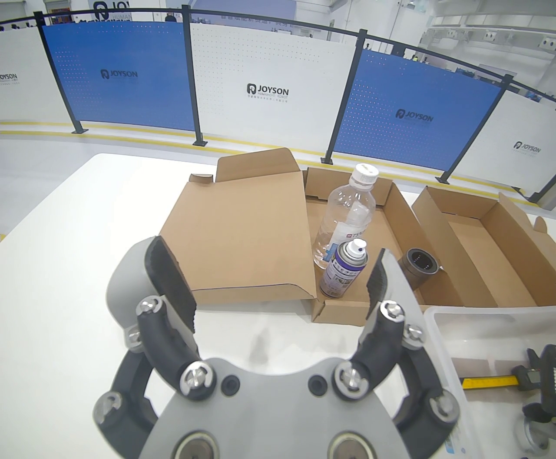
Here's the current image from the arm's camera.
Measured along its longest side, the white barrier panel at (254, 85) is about 1395 millimeters.
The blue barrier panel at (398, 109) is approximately 915 millimeters in width.
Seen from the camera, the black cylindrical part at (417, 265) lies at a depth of 308 millimeters.
